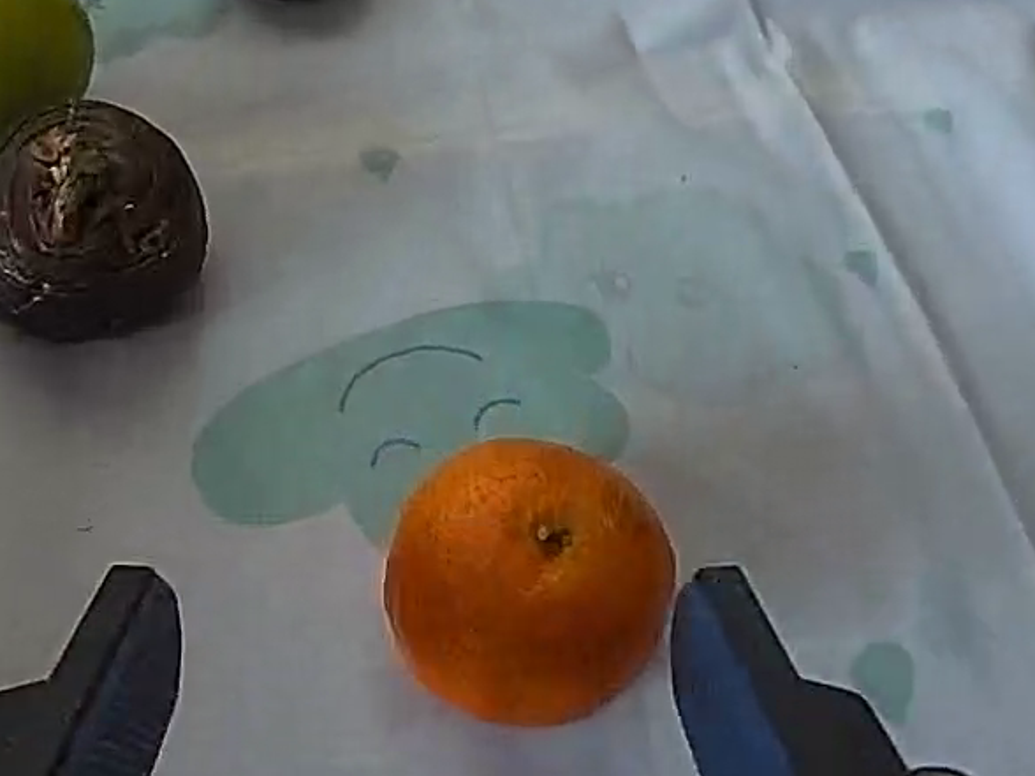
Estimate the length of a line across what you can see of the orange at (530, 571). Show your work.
Real size ≈ 3.7 cm
Opposite edges: (484, 722), (569, 448)
Size in the image = √((569 - 484)² + (722 - 448)²) = 287 px
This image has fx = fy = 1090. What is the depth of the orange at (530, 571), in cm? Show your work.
Distance from the camera = focal length × real size / size in the image = 1090 × 3.7 / 287 = 14.1 cm
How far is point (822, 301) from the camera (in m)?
0.189
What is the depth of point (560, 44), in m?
0.217
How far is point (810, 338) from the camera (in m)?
0.185
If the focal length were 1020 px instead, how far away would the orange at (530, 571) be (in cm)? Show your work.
Distance from the camera = focal length × real size / size in the image = 1020 × 3.7 / 287 = 13.1 cm
